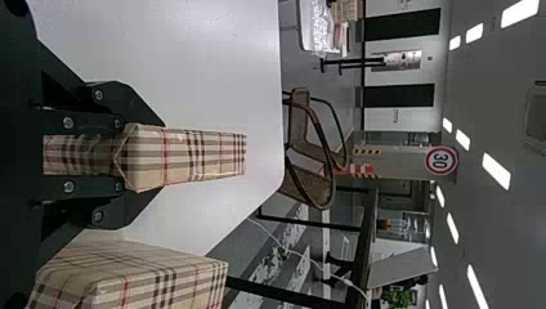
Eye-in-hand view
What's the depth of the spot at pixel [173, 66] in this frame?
294 millimeters
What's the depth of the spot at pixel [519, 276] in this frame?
3713 millimeters
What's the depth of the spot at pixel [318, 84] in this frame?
4313 millimeters
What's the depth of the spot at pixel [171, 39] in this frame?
290 millimeters
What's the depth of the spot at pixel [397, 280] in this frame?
1008 millimeters
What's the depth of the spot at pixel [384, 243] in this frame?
9339 millimeters
